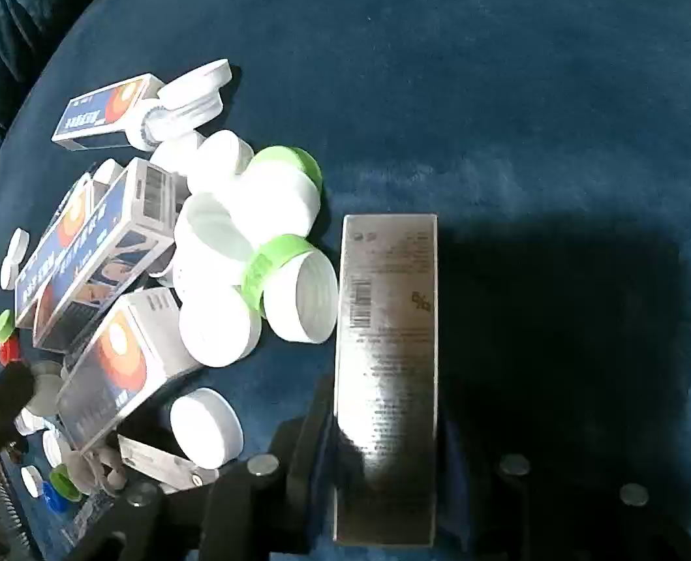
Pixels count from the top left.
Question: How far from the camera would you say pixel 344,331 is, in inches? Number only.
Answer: 4.1

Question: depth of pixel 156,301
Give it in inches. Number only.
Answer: 6.1

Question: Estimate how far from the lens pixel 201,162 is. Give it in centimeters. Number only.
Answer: 16.7

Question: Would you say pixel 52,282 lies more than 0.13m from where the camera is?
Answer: Yes

